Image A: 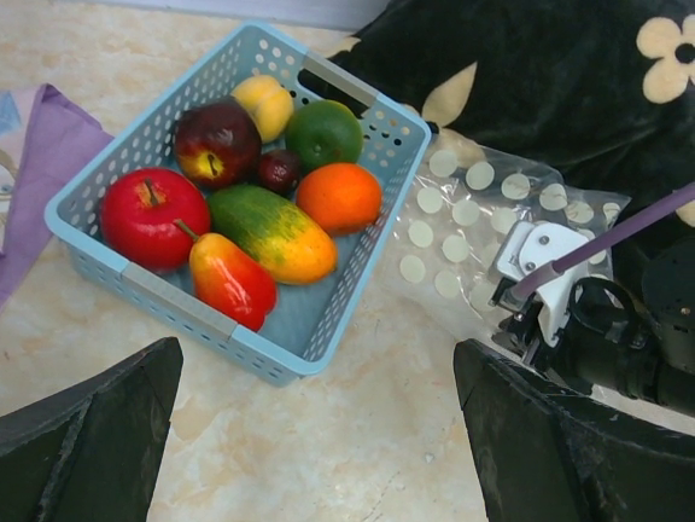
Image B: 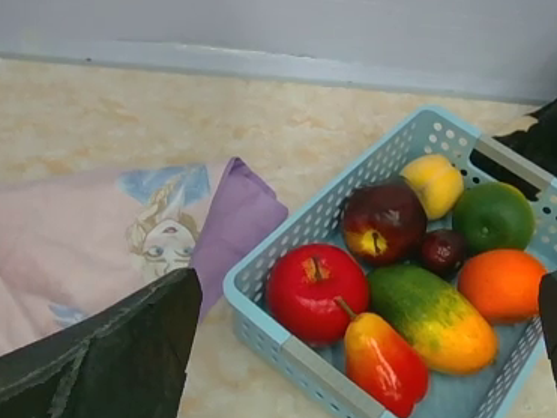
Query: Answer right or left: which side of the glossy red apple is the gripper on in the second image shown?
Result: left
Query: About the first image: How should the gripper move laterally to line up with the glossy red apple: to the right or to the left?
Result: left
